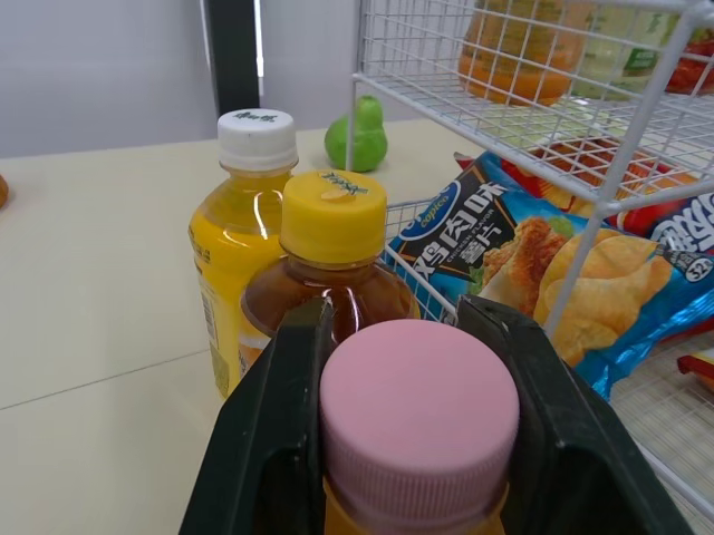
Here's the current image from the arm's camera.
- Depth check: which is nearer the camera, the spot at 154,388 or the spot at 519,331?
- The spot at 519,331
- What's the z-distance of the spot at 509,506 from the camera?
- About 0.066 metres
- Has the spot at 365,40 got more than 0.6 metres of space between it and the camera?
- No
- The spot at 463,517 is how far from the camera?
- About 0.062 metres
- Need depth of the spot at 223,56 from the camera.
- About 0.637 metres
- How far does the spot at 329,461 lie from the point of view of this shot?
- About 0.065 metres
